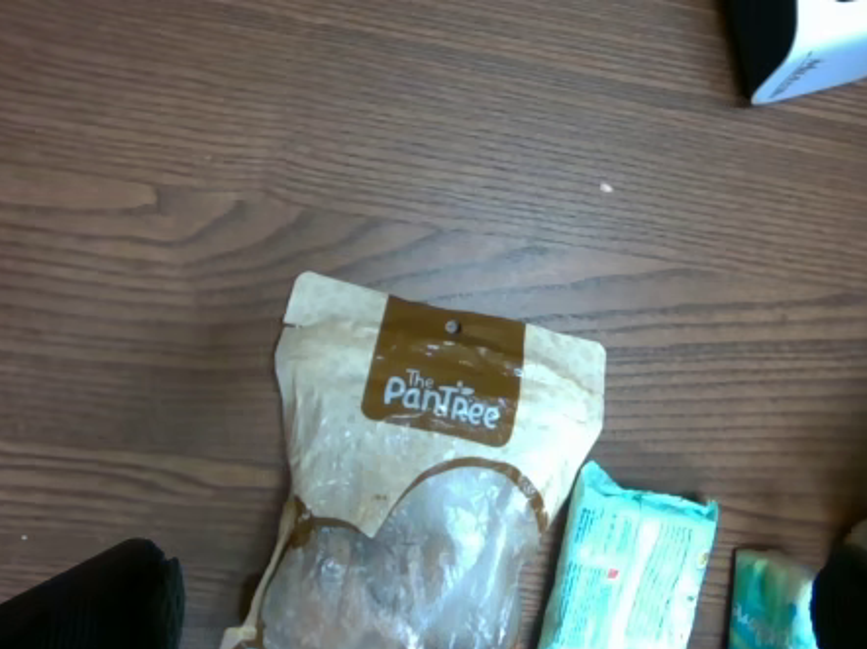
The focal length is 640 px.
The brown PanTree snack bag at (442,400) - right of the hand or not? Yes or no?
No

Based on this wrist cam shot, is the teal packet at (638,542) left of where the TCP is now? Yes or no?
No

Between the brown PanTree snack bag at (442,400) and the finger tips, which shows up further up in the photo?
The brown PanTree snack bag at (442,400)

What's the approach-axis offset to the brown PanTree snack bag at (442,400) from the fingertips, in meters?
0.177 m

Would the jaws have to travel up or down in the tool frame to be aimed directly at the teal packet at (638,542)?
Down

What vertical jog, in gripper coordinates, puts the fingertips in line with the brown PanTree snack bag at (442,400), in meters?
0.073 m down

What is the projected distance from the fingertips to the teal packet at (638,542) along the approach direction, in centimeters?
16.3 cm

